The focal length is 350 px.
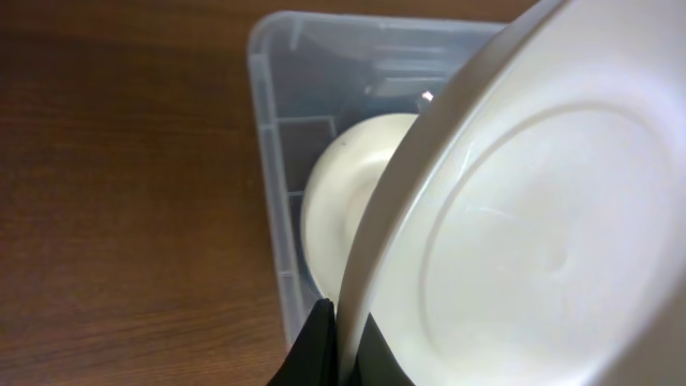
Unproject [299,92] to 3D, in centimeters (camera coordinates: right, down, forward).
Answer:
(-3.8, -8.7, 29.9)

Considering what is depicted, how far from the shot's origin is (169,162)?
30.7 cm

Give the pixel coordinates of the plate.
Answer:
(536,214)

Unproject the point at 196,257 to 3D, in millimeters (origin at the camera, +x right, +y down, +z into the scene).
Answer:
(-126, 55, 297)

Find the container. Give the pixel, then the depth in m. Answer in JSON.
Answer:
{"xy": [272, 160], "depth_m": 0.196}

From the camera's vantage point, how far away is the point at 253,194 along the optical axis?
321 mm

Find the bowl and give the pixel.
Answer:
(343, 182)

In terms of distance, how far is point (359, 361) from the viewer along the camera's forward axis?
0.203 ft

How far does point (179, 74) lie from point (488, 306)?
1.066ft

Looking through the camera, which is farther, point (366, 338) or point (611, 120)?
point (611, 120)

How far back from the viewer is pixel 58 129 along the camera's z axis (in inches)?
11.31

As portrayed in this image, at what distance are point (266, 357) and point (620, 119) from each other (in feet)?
0.95

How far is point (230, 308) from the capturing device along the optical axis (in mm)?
296

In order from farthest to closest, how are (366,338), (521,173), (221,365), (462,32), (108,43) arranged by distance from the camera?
(108,43) → (221,365) → (462,32) → (521,173) → (366,338)

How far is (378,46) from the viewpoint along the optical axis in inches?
9.92

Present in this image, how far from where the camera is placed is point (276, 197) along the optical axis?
0.20 metres

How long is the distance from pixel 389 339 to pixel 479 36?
234 mm

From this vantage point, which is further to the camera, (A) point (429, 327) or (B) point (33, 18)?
(B) point (33, 18)

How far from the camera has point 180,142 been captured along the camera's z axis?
12.31 inches

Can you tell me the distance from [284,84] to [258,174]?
90mm
